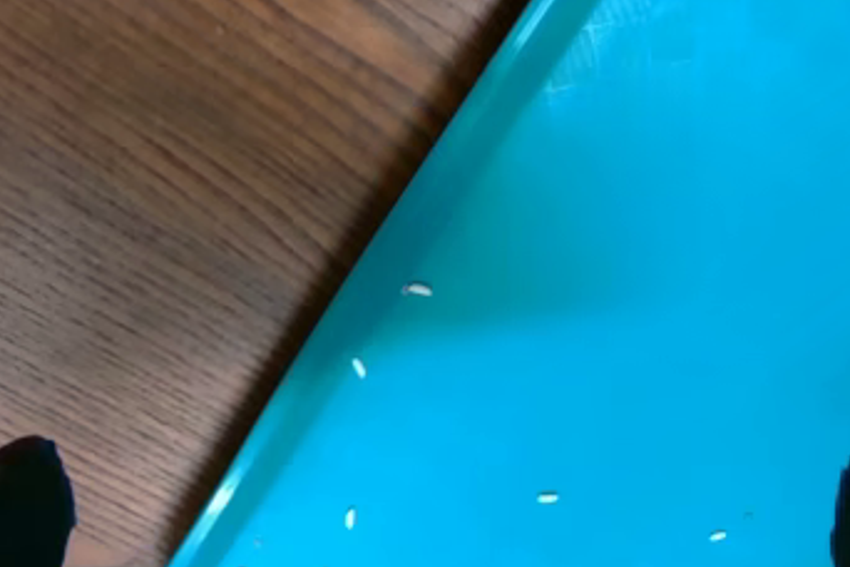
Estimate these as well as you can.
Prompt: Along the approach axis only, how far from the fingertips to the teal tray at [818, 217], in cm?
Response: Approx. 11.8 centimetres

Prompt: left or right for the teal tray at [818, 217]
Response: Right

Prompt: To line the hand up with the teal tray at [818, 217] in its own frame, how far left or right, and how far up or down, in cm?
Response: Right: 9.6 centimetres / down: 2.6 centimetres

